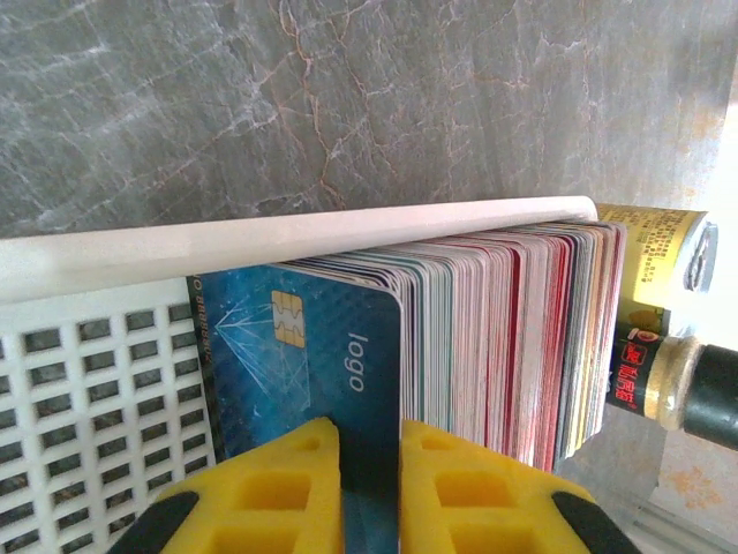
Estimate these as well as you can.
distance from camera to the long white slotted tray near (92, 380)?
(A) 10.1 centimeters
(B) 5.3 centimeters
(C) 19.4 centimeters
A
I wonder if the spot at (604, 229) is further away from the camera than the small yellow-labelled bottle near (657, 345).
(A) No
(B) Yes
A
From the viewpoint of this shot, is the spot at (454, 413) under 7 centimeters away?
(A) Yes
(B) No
B
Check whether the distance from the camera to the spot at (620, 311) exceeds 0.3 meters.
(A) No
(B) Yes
A
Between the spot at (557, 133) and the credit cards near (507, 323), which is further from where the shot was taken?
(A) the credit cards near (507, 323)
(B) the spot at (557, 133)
B
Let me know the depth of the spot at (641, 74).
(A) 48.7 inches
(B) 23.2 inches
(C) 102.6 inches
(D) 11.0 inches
D
